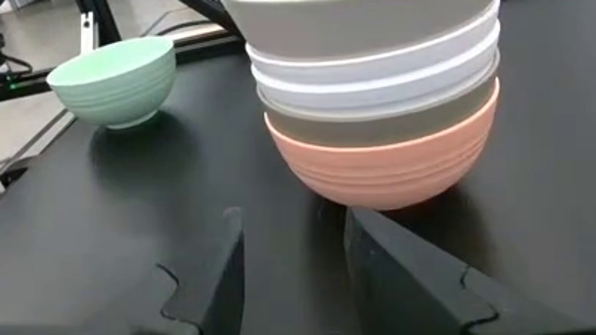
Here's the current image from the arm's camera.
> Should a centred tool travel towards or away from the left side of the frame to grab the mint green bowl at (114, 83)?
Towards
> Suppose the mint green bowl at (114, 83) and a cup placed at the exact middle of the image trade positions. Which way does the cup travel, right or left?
Left
